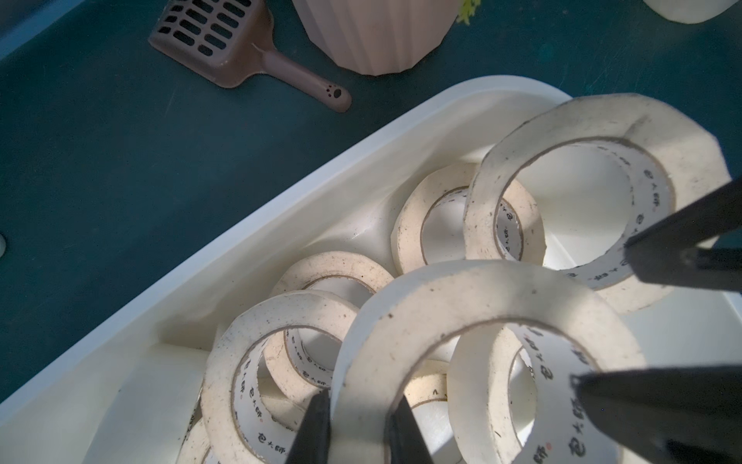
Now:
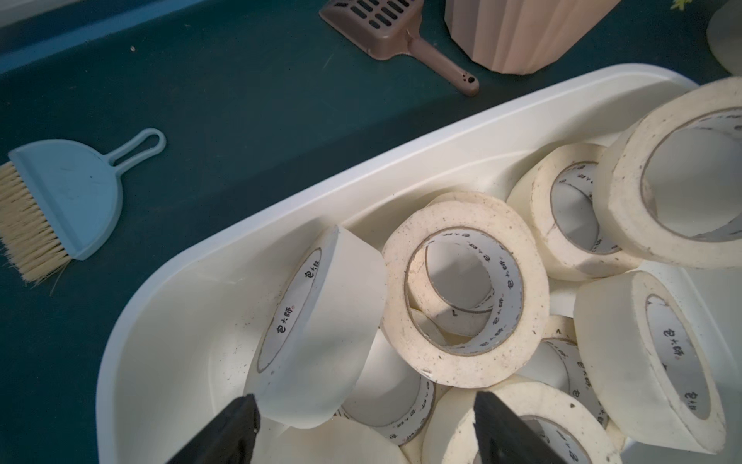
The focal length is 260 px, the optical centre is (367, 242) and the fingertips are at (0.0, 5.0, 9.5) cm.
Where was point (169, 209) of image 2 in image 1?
[26, 318]
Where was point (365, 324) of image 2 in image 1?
out of view
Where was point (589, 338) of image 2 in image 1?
[457, 407]
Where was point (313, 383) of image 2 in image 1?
out of view
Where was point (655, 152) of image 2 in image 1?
[506, 193]
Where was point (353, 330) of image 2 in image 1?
out of view
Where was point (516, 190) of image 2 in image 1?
[395, 227]
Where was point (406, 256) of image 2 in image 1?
[230, 372]
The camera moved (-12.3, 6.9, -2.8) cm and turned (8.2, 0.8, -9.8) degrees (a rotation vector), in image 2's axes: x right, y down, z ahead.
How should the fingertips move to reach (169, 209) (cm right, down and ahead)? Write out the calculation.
In image 1: (26, 318)
Lens distortion: small
Corrected for the turn = (26, 318) rotated by (-8.2, -0.8, 9.8) degrees = (-9, 298)
Shift in x = -9 - 169 = -178 px
Pixels from centre = -9 - 367 = -376 px
Depth = (focal length · move right - pixels from centre · move ahead) / shift = (260 · (-12.3) - (-376) · (-2.8)) / (-178) = (-3198 - 1052.8) / (-178) = -4250.8 / (-178) = 23.9 cm
Right of the camera ≈ -18.3 cm
Down from the camera ≈ -2.8 cm
Offset = (right, down, depth) - fingertips = (-18.3, -2.8, 23.9) - (0.0, 5.0, 9.5) = (-18.3, -7.8, 14.4) cm
Between the fingers? no
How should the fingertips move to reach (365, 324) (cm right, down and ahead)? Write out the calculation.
In image 1: out of view, so can't triangulate
Estimated depth ≈ 13.5 cm
Right of the camera ≈ -0.1 cm
Down from the camera ≈ 4.0 cm
Offset = (right, down, depth) - fingertips = (-0.1, 4.0, 13.5) - (0.0, 5.0, 9.5) = (-0.1, -1.0, 4.0) cm
Between the fingers? no
